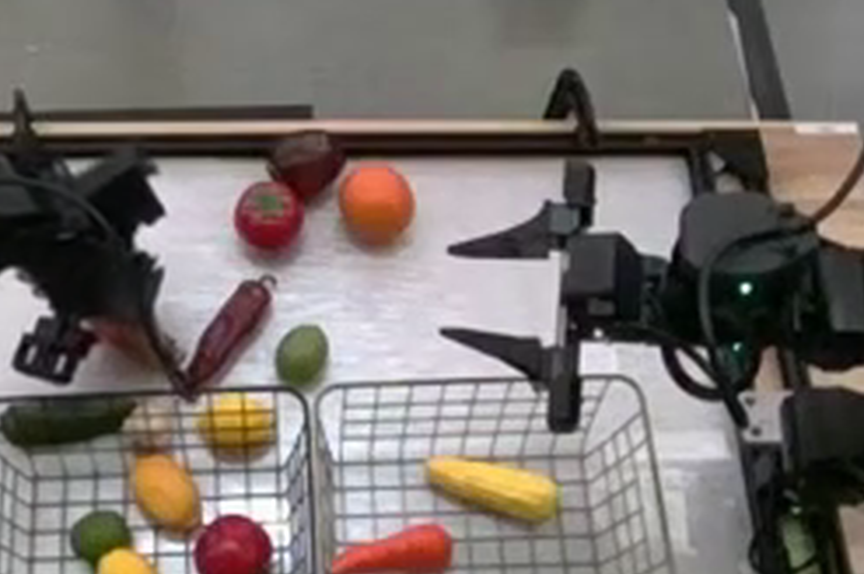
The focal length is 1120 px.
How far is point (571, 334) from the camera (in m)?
0.752
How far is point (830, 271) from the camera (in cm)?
70.5
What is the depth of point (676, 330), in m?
0.725
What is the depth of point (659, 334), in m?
0.731
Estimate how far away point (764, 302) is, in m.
0.677
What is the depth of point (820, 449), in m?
0.896
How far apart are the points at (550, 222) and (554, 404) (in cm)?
12.7
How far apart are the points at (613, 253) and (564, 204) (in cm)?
8.2
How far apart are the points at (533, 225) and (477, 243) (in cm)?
4.1
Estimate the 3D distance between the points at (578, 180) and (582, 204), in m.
0.018
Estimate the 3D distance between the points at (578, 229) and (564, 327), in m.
0.070
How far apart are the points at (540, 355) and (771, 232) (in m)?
0.166
